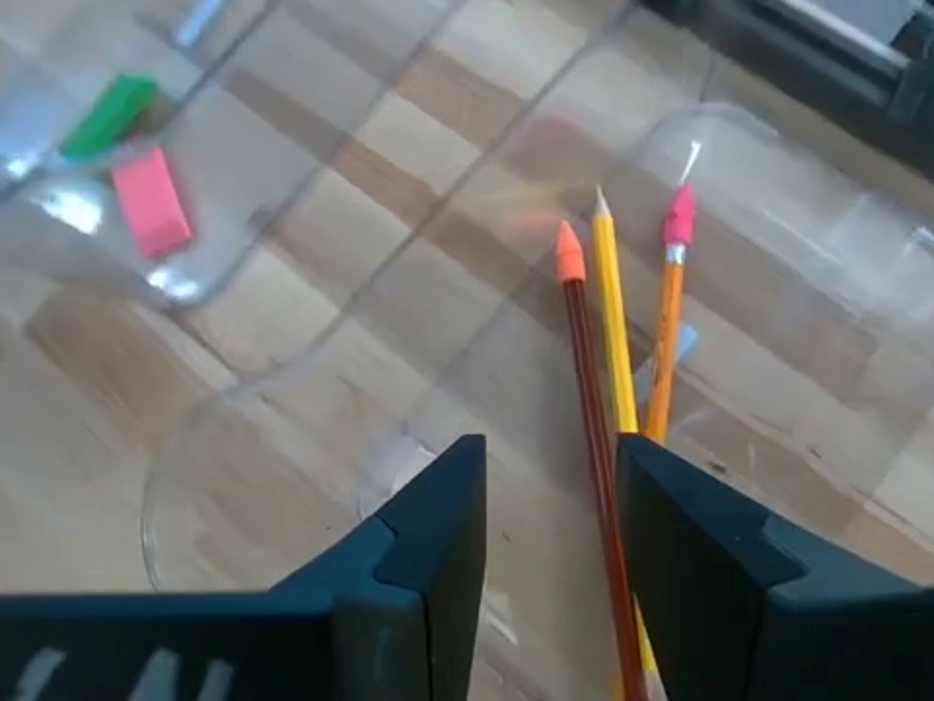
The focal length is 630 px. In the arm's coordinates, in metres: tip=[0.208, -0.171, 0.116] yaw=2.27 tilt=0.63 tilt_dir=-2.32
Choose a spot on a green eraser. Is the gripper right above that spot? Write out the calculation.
Green eraser: at (129, 94)
Where the gripper would land: (557, 496)
Error right in the image ≈ -0.182 m
Error up in the image ≈ 0.169 m
Image right, in the arm's axes = (cos(yaw), sin(yaw)) = (cos(2.27), sin(2.27)) = (-0.644, 0.765)
Image up, in the arm's axes = (-sin(yaw), cos(yaw)) = (-0.765, -0.644)
Move = error right × image right + error up × image up = -0.182 × (-0.644, 0.765) + 0.169 × (-0.765, -0.644) = (-0.012, -0.248) m
Goal = tip + move = (0.208, -0.171) + (-0.012, -0.248) = (0.196, -0.419) m
Length of the move = √((-0.012)² + (-0.248)²) = 0.248 m
Lined up (within 0.02 m)? 0.248 ≥ 0.02, so no
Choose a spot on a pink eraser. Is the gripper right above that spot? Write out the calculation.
Pink eraser: at (146, 193)
Where the gripper would land: (557, 496)
Error right in the image ≈ -0.170 m
Error up in the image ≈ 0.124 m
Image right, in the arm's axes = (cos(yaw), sin(yaw)) = (cos(2.27), sin(2.27)) = (-0.644, 0.765)
Image up, in the arm's axes = (-sin(yaw), cos(yaw)) = (-0.765, -0.644)
Move = error right × image right + error up × image up = -0.170 × (-0.644, 0.765) + 0.124 × (-0.765, -0.644) = (0.015, -0.210) m
Goal = tip + move = (0.208, -0.171) + (0.015, -0.210) = (0.223, -0.381) m
Length of the move = √(0.015² + (-0.210)²) = 0.211 m
Lined up (within 0.02 m)? 0.211 ≥ 0.02, so no
